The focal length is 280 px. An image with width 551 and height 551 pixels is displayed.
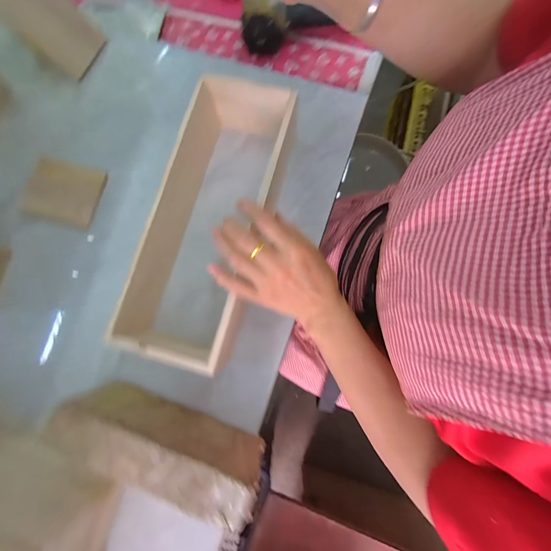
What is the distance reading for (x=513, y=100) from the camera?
0.617 feet

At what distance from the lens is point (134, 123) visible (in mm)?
423

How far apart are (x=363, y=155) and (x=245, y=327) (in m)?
0.637

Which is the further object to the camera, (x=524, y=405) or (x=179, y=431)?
(x=179, y=431)

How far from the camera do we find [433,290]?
0.610ft

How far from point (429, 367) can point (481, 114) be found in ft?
0.624

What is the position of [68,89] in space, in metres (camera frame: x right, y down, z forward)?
(-0.323, -0.291, 0.434)

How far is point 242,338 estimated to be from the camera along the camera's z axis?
37.7cm

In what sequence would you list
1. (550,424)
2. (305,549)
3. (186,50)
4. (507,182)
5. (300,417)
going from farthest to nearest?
(300,417)
(305,549)
(186,50)
(507,182)
(550,424)

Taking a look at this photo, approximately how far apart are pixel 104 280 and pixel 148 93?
0.996 ft

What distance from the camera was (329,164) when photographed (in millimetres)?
411

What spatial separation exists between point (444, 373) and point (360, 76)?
0.452 meters

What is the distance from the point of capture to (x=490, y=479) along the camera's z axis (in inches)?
7.17

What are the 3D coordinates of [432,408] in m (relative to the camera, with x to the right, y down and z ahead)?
(0.110, 0.093, 0.195)

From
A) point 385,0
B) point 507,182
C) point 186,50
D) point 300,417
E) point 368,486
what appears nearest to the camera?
point 507,182

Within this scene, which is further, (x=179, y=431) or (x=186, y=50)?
(x=186, y=50)

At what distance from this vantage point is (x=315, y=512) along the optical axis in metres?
0.563

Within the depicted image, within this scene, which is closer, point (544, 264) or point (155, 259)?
point (544, 264)

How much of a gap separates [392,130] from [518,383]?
1.101m

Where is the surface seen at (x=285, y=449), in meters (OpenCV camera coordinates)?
(0.034, 0.598, 0.953)

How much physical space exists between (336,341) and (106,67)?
0.536 metres

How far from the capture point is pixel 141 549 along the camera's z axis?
349 mm

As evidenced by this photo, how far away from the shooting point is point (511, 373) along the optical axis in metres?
0.145
